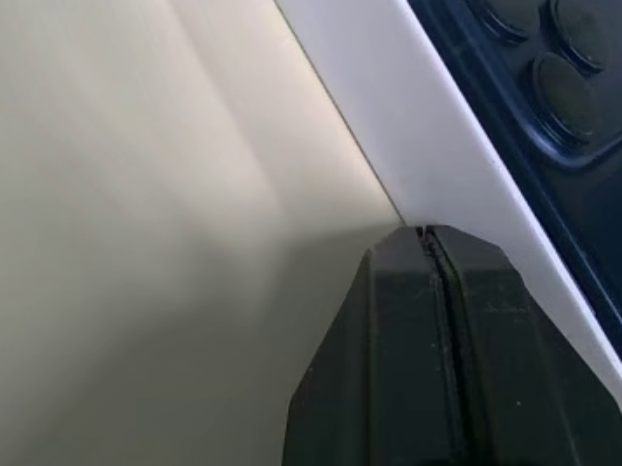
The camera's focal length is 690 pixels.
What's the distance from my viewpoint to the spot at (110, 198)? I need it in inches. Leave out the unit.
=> 3.4
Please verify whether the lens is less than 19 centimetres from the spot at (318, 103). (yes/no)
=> yes
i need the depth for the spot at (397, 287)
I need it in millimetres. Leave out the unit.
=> 73
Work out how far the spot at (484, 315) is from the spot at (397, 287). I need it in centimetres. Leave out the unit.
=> 1.0
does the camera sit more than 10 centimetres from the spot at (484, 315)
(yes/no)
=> no
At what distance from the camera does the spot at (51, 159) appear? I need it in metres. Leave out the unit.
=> 0.084
